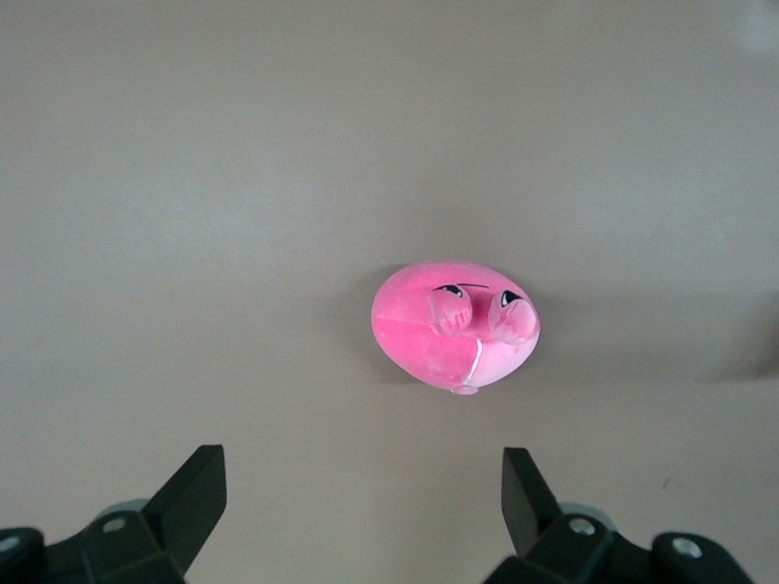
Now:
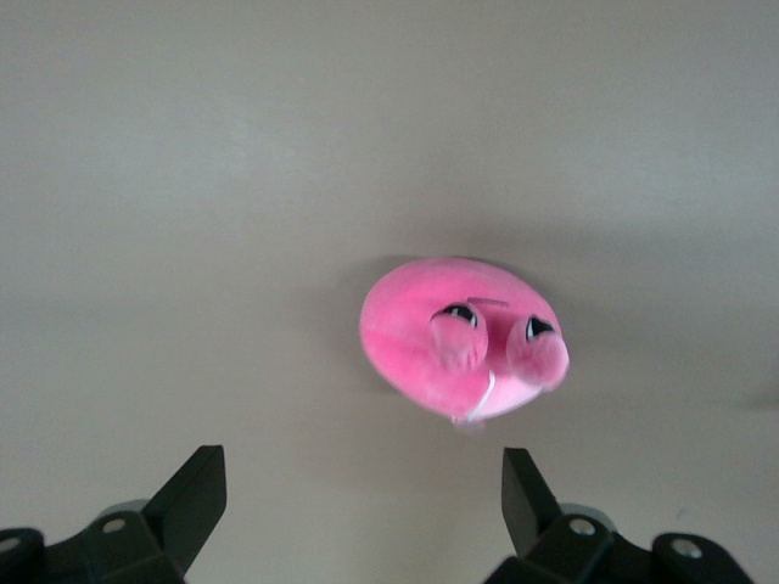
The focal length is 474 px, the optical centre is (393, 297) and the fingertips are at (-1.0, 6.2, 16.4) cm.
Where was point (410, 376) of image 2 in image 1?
[414, 353]
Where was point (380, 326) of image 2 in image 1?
[388, 314]
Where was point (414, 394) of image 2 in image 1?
[418, 370]
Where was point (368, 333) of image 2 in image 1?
[378, 322]
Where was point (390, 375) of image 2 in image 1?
[397, 356]
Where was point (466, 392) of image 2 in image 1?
[460, 360]
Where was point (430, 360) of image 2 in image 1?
[429, 335]
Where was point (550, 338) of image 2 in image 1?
[520, 302]
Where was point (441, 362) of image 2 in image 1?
[437, 331]
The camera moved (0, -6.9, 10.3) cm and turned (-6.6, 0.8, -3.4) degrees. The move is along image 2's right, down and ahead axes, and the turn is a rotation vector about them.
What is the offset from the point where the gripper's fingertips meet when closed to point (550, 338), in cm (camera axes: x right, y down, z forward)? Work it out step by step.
In image 1: (520, 302)
Lens distortion: small
With the camera's turn undone = (520, 302) rotated by (6.6, -0.8, 3.4) degrees = (515, 255)
Shift in y = 255 - 338 = -83 px
Pixels from centre = 255 - 297 = -42 px
Depth = (focal length * move down - pixels from centre * move ahead) / shift = (474 * (-6.9) - (-42) * 10.3) / (-83) = (-3270.6 - (-432.6)) / (-83) = -2838 / (-83) = 34.2 cm
Right of the camera = (x - centre x) * depth / focal length = (550 - 393) * 34.2 / 474 = 11.3 cm
Down from the camera = (y - centre y) * depth / focal length = (338 - 297) * 34.2 / 474 = 3.0 cm
Offset = (right, down, depth) - fingertips = (11.3, 3.0, 34.2) - (-1.0, 6.2, 16.4) = (12.3, -3.2, 17.8) cm
Between the fingers? no
